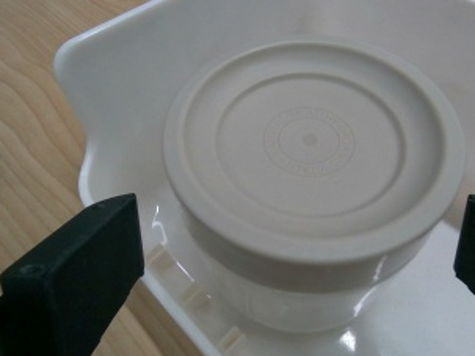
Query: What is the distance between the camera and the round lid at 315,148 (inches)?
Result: 3.7in.
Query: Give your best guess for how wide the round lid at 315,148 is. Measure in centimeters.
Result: 7.5cm.
